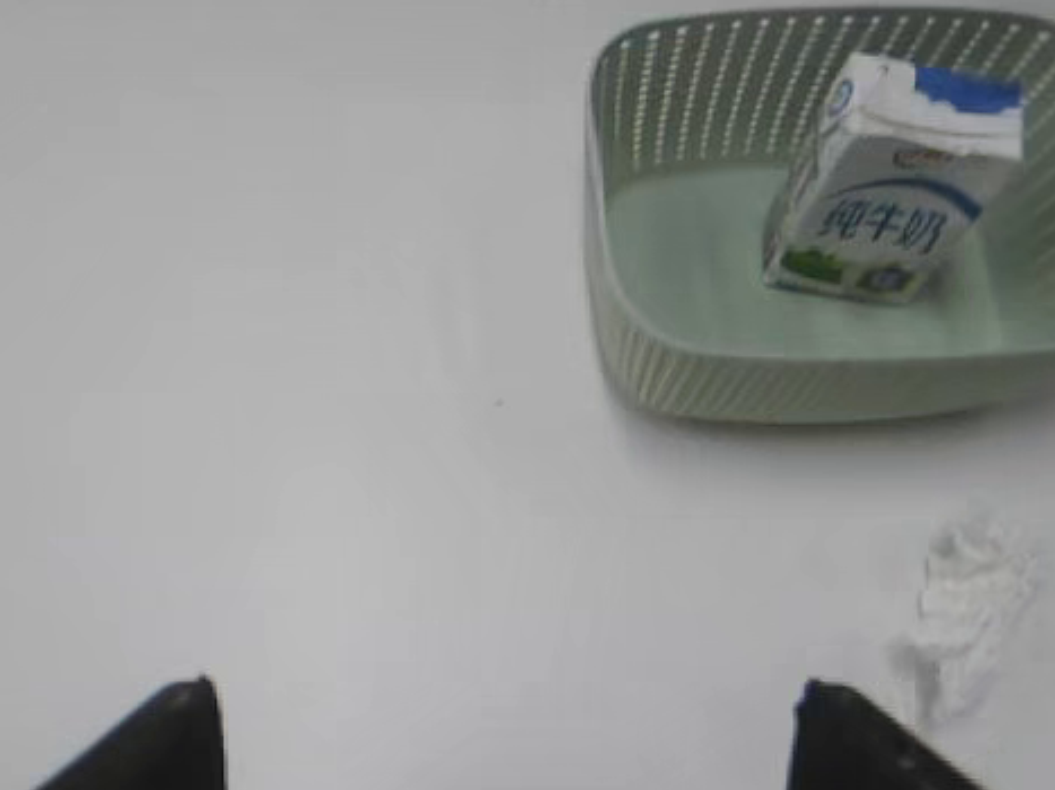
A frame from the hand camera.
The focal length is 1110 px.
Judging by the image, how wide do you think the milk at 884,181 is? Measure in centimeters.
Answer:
approx. 7 cm
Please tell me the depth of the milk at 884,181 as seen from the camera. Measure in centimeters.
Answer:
approx. 42 cm
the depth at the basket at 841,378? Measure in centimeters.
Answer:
approx. 40 cm
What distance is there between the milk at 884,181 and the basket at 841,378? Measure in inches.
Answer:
approx. 3 in
